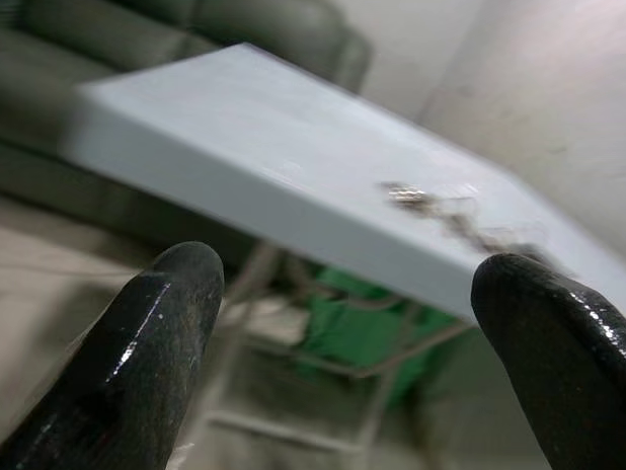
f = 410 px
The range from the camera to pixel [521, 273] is 8 cm.
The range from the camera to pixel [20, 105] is 98 cm.
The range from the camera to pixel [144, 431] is 6 cm.
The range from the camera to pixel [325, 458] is 95 cm.
